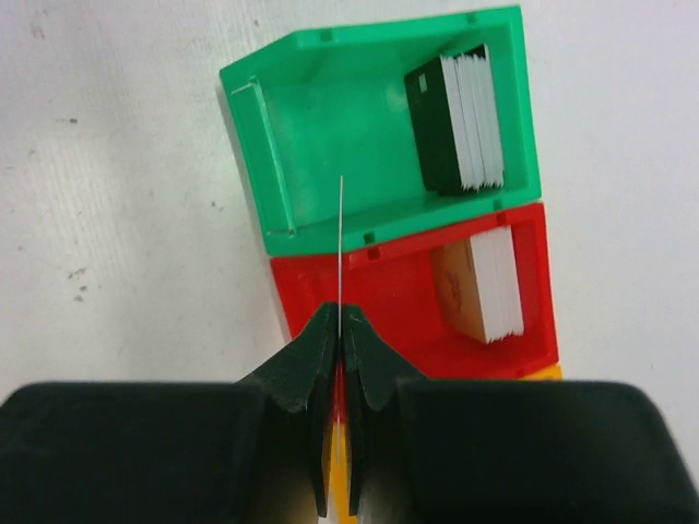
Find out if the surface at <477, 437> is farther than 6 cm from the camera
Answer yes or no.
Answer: no
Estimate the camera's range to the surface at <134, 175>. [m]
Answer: 0.281 m
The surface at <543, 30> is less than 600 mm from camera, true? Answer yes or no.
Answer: yes
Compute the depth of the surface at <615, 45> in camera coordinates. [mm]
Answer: 370 mm
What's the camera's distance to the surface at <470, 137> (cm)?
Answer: 28.3 cm
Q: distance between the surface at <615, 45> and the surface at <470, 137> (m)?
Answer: 0.204 m
